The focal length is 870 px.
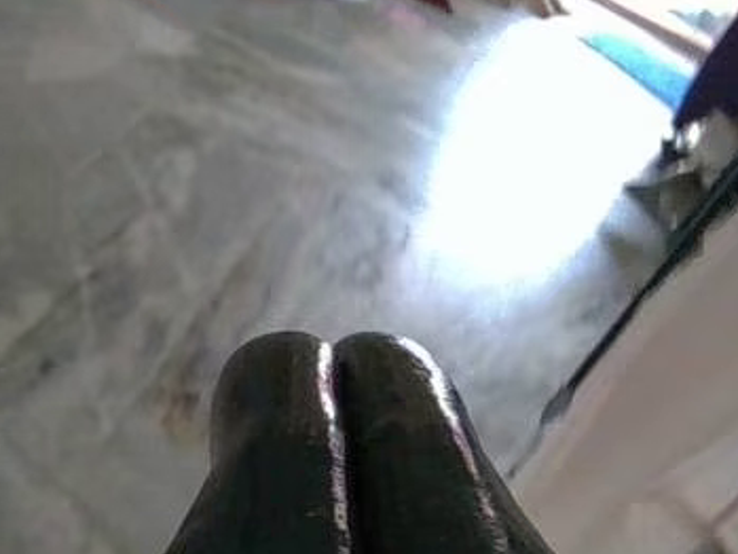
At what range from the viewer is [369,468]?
0.07 metres

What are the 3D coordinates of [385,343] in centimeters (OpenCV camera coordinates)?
(0.2, 0.7, 9.5)

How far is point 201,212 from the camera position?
137.0 cm

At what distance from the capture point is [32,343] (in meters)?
1.04

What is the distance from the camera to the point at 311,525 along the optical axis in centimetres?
6.2

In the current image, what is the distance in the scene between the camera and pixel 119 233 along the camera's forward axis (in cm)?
125.3

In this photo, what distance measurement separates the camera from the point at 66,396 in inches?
39.60

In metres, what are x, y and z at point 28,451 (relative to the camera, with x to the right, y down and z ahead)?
(-0.389, 0.200, 0.930)

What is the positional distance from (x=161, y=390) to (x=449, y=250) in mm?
682

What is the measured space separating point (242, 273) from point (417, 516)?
125.6 cm

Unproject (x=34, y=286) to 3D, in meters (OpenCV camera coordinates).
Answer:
(-0.450, 0.012, 1.110)

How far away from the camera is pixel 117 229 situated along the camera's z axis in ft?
4.13

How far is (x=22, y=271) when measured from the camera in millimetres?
1120

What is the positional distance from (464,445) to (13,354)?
1.05 metres

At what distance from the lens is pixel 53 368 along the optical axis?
102.7 centimetres
